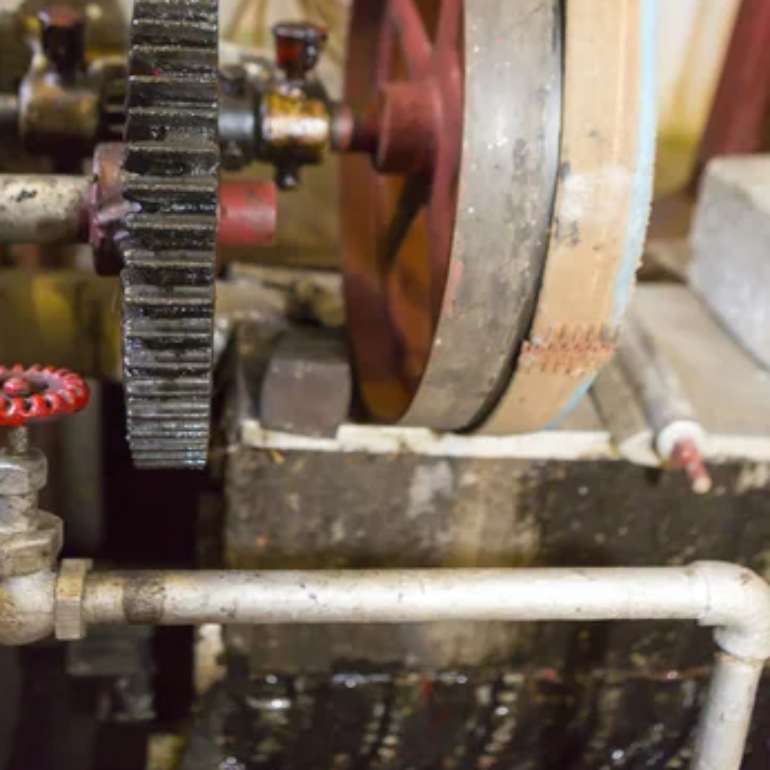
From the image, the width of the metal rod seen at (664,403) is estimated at 0.032m.
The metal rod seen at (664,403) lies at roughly 0.991m from the camera.
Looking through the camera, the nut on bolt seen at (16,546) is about 0.737m away.
